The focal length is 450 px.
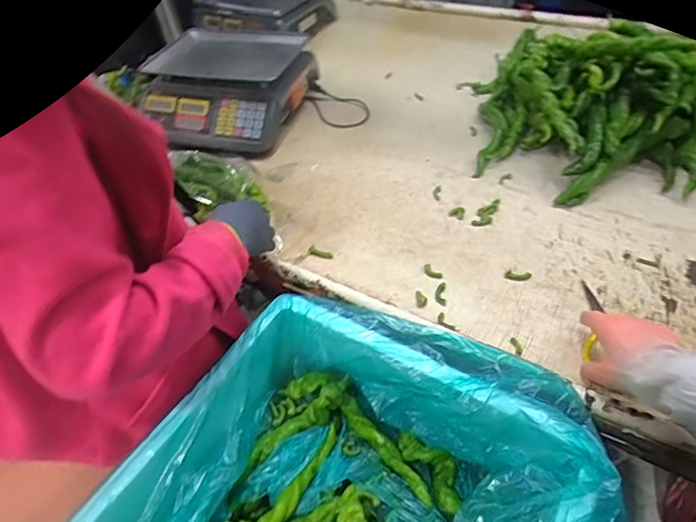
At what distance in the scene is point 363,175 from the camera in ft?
2.982

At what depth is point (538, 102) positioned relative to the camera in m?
0.911

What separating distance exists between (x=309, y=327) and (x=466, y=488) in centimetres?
29.3

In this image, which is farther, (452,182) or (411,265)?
(452,182)

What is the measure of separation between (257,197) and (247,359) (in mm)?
366

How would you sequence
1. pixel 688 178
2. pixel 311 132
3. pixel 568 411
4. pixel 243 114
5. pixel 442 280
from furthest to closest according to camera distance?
pixel 311 132 > pixel 243 114 > pixel 688 178 > pixel 442 280 > pixel 568 411

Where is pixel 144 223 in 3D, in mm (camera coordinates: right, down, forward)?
(-223, -41, 487)

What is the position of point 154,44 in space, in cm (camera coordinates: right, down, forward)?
(-57.1, -63.8, 131.2)

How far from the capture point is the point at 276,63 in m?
1.041

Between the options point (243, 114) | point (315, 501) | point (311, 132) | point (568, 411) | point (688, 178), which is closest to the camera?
point (568, 411)

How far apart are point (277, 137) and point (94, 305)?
0.680 metres

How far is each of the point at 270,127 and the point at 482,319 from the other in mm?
619

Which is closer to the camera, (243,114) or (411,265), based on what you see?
(411,265)

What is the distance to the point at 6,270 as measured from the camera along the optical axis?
1.162 ft

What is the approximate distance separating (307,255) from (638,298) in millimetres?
509

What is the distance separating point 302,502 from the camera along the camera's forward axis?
569 millimetres

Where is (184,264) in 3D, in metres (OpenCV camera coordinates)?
(-0.180, 0.004, 0.491)

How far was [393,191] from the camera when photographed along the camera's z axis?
0.875 metres

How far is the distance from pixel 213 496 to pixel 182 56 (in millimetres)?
977

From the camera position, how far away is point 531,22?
53.21 inches

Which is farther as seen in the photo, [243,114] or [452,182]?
[243,114]

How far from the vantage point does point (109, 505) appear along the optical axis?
0.482 m

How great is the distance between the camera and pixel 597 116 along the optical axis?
85.9cm
